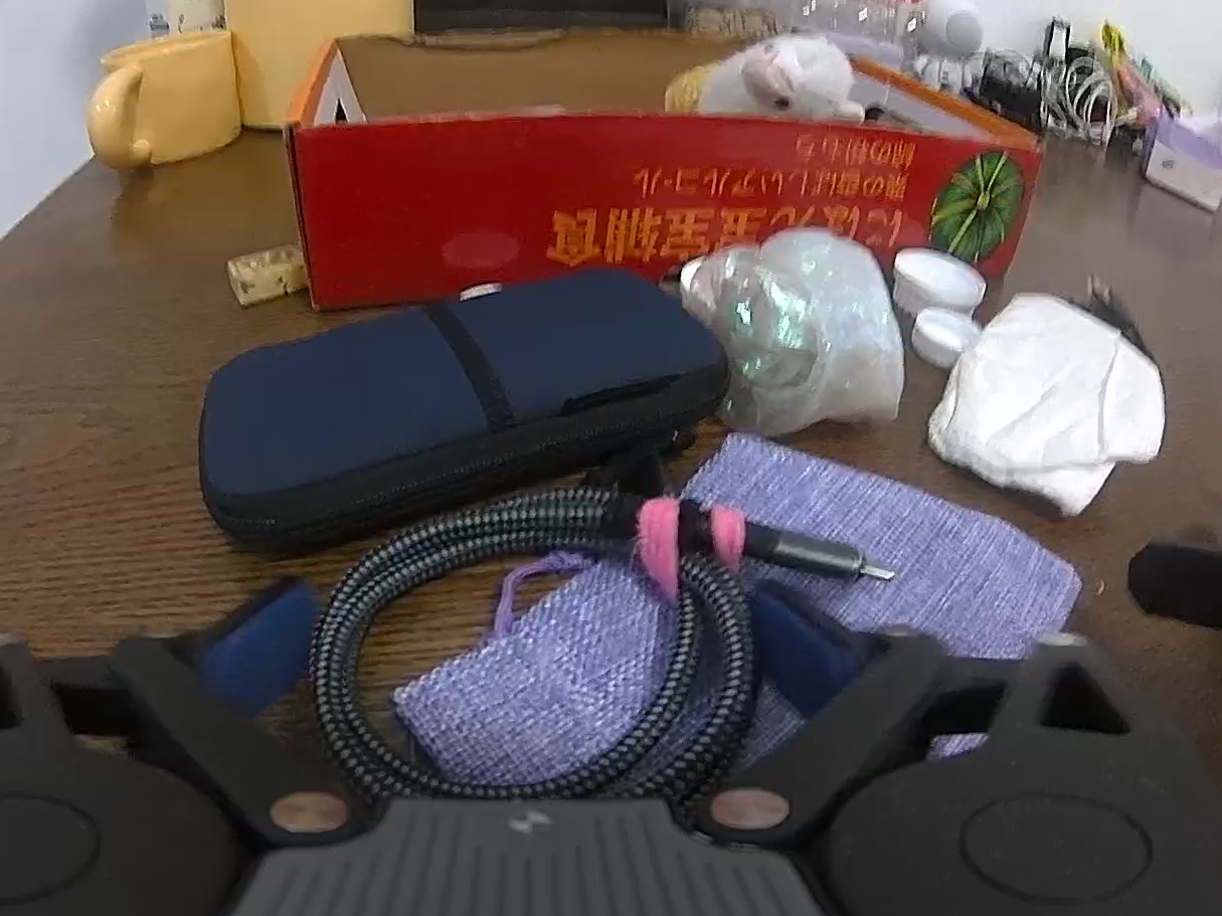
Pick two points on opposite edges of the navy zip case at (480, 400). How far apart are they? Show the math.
Real size ≈ 13.3 cm
Edges: (198, 468), (714, 344)
Apparent size = √((714 - 198)² + (468 - 344)²) = 531 px
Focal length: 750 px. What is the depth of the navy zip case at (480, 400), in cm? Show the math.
Depth = focal length × real size / apparent size = 750 × 13.3 / 531 = 18.8 cm
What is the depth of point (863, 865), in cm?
5.0
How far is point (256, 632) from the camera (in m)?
0.119
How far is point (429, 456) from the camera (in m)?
0.169
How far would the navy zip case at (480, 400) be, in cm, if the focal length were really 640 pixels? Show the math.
Depth = focal length × real size / apparent size = 640 × 13.3 / 531 = 16.0 cm
